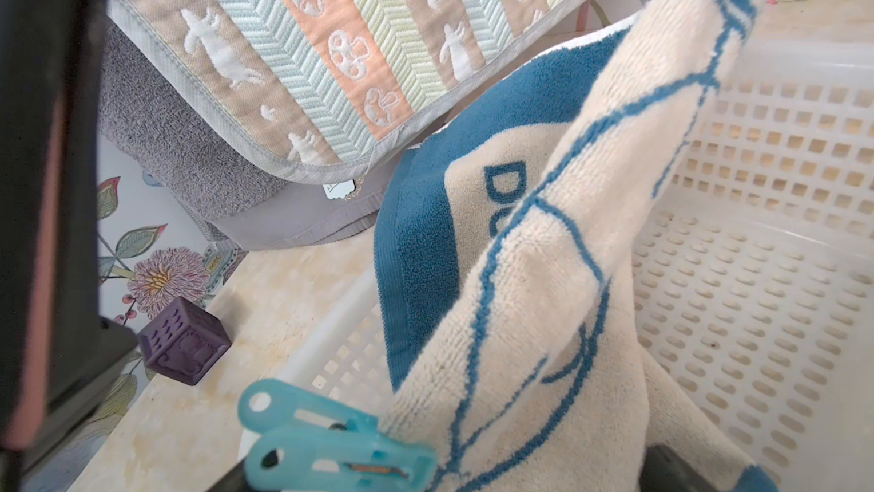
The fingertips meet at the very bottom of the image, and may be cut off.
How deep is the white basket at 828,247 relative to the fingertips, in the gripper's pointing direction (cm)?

16.0 centimeters

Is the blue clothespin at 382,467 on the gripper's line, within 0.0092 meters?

no

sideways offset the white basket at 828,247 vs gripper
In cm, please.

right by 23.4 centimeters

